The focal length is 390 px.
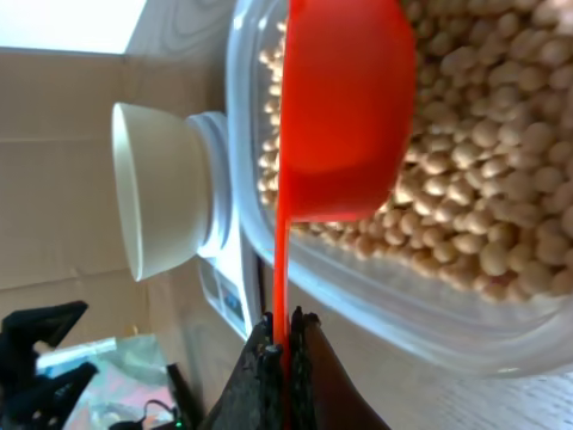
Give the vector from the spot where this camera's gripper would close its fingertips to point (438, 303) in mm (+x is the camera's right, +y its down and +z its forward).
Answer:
(43, -11, 9)

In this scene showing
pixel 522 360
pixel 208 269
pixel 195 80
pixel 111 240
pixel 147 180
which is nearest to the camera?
pixel 522 360

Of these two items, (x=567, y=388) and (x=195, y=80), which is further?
(x=195, y=80)

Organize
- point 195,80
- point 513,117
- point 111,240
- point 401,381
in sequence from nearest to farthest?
point 513,117 → point 401,381 → point 195,80 → point 111,240

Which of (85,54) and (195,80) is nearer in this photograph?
(195,80)

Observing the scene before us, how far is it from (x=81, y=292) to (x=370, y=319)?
1153mm

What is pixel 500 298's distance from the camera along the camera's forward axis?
95mm

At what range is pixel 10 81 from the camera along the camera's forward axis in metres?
0.926

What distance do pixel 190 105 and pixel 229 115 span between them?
0.345m

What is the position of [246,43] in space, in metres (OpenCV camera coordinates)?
(-0.017, -0.074, 0.167)

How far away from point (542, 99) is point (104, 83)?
1138mm

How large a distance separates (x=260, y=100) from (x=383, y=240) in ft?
0.286

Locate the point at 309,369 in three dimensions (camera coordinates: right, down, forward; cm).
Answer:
(0.4, 2.8, 7.0)

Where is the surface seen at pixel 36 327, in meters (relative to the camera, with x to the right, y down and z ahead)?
(-0.289, 0.130, 0.436)

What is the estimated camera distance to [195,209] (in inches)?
12.90

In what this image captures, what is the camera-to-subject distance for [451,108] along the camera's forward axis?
0.113 m

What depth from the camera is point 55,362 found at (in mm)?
1072

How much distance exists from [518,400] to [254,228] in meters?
0.126

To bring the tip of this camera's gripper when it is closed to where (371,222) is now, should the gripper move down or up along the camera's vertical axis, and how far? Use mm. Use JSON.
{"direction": "up", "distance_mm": 32}

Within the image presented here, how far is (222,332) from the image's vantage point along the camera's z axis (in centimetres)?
49.5

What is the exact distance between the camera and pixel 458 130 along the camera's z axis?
0.110 m

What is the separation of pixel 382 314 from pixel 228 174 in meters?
0.247

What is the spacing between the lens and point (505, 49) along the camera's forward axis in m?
0.095

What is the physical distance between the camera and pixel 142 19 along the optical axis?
0.711m

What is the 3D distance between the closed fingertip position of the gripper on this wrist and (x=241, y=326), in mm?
294

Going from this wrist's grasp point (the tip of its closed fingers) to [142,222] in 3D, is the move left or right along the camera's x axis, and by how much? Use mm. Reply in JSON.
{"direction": "left", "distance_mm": 108}

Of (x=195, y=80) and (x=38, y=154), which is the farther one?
(x=38, y=154)
